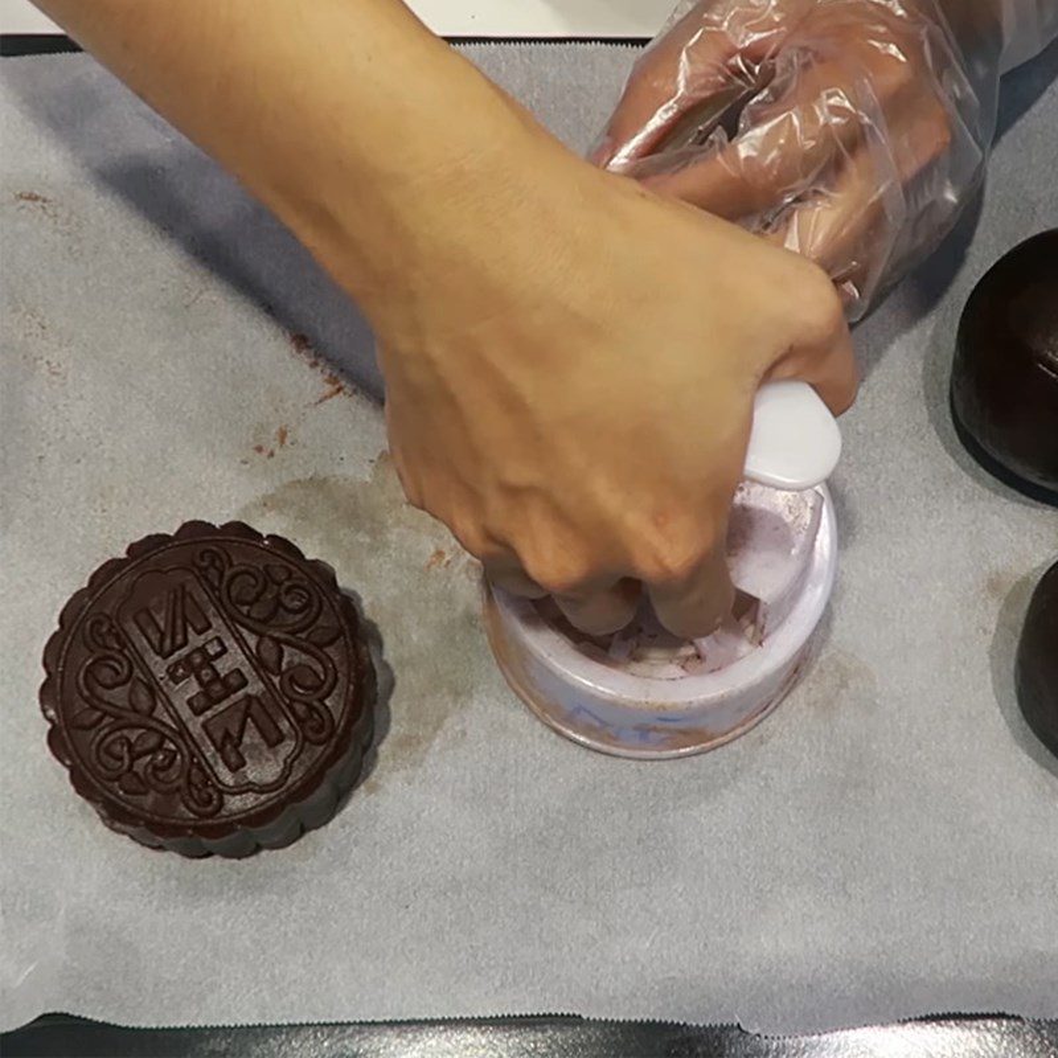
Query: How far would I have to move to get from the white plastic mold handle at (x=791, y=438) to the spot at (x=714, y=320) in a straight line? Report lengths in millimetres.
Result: Roughly 33 mm.
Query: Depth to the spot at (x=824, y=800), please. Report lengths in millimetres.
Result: Roughly 604 mm.
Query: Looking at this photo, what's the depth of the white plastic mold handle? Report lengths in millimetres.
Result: Roughly 462 mm.
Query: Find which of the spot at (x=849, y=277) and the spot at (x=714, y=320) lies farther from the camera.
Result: The spot at (x=849, y=277).
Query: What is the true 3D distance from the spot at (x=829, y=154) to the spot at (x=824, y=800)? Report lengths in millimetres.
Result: Roughly 189 mm.
